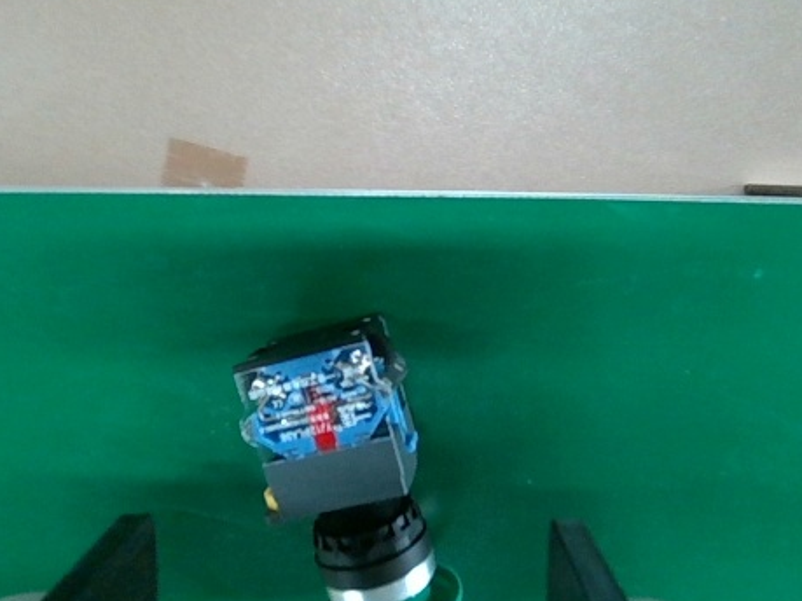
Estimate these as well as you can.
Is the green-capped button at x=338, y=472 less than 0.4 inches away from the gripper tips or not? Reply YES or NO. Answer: NO
